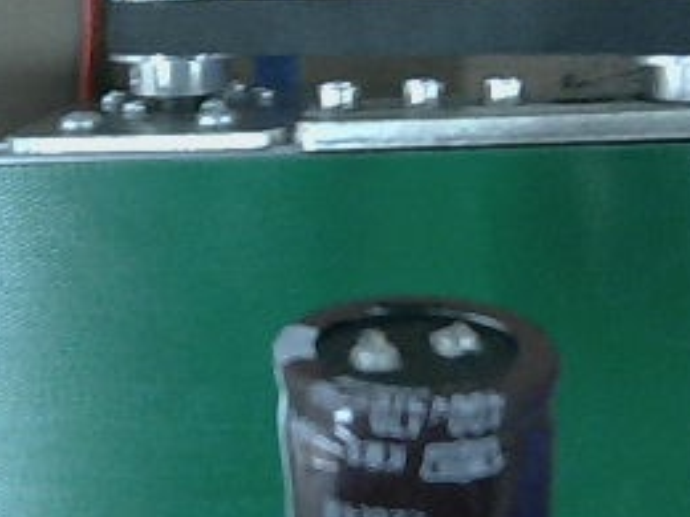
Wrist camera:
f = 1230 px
Operator: Along the viewing direction, how far away is the spot at pixel x=595, y=86? In cm, please. Digits only.
Robot: 21.6
Operator: Estimate the distance that separates the spot at pixel x=444, y=513 and the spot at pixel x=83, y=86. In cm, please. Digits only.
Robot: 17.6
Operator: How far does the spot at pixel x=688, y=444 sit from the spot at pixel x=428, y=168? In cm, please. Digits only.
Robot: 6.9
Operator: camera to the spot at pixel x=70, y=367 longer than camera to the spot at pixel x=83, y=86? Return a boolean.
Robot: false
Operator: Give me the range from the camera to the spot at pixel x=688, y=444. In cm, please. Digits only.
Robot: 22.5
Operator: The spot at pixel x=428, y=168 — depth? In cm, please. Digits only.
Robot: 21.3
Operator: So which is further, the spot at pixel x=444, y=513 or the spot at pixel x=635, y=462?
Robot: spot at pixel x=635, y=462
